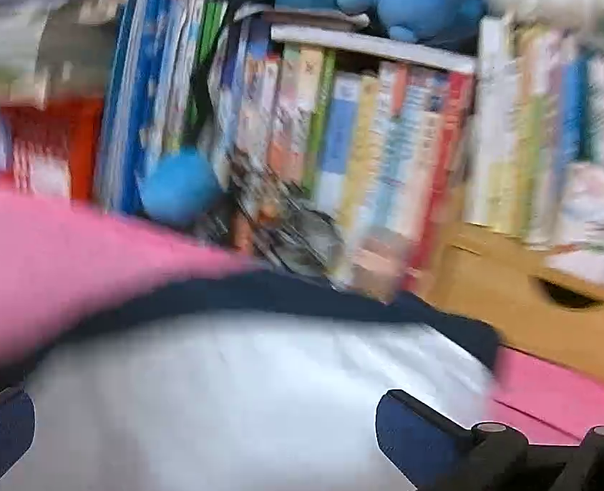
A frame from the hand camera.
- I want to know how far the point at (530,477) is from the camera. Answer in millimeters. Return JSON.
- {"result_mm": 79}
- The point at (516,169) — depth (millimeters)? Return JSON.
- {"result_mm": 477}
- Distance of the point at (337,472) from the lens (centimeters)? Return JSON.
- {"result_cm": 20.5}
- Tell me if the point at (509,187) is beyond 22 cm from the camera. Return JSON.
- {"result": true}
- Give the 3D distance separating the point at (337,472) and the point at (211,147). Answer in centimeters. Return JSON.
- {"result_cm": 38.2}
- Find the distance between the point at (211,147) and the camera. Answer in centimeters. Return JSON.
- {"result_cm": 51.9}
